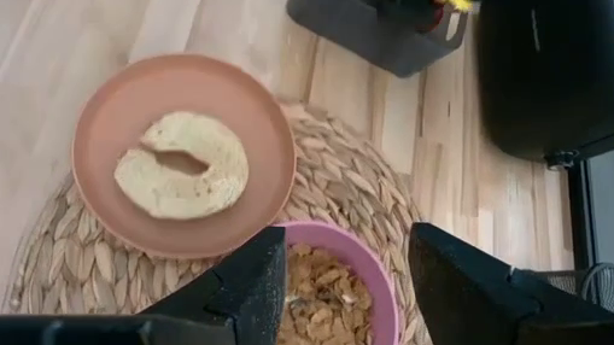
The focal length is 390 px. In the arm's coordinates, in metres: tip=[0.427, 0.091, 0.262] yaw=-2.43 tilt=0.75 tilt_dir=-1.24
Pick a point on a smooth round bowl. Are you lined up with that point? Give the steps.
Smooth round bowl: at (385, 308)
Where the gripper would land, going straight down: (226, 278)
Gap right in the image ≈ 0.121 m
Gap up in the image ≈ -0.024 m
Image right, in the arm's axes = (cos(yaw), sin(yaw)) = (cos(-2.43), sin(-2.43)) = (-0.757, -0.653)
Image up, in the arm's axes = (-sin(yaw), cos(yaw)) = (0.653, -0.757)
Move = gap right × image right + gap up × image up = 0.121 × (-0.757, -0.653) + (-0.024) × (0.653, -0.757) = (-0.107, -0.061) m
Goal = tip + move = (0.427, 0.091) + (-0.107, -0.061) = (0.320, 0.030) m
Length of the move = √((-0.107)² + (-0.061)²) = 0.123 m
Lined up (within 0.02 m)? 0.123 ≥ 0.02, so no
